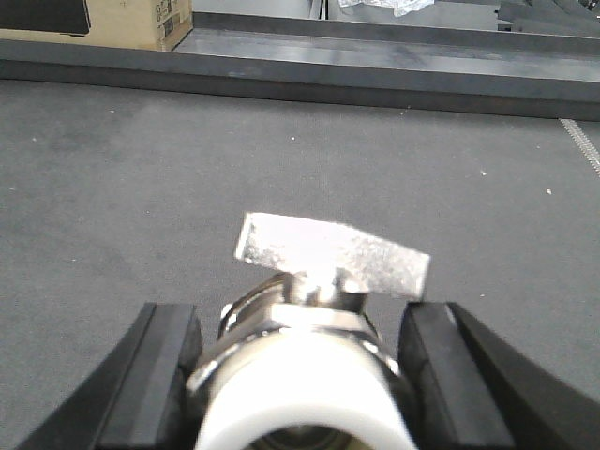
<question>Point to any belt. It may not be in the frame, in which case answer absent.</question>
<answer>x=140, y=169</answer>
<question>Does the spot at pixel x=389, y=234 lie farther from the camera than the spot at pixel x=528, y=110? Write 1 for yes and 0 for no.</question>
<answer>0</answer>
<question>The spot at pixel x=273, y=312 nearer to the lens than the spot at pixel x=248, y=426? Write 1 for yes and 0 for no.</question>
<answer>0</answer>
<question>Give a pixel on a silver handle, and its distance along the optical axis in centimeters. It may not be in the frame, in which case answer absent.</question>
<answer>x=333, y=253, 10.3 cm</answer>
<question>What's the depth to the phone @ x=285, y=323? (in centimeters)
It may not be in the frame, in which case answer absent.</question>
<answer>absent</answer>
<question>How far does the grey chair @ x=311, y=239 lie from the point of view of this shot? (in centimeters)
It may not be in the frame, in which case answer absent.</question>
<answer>absent</answer>
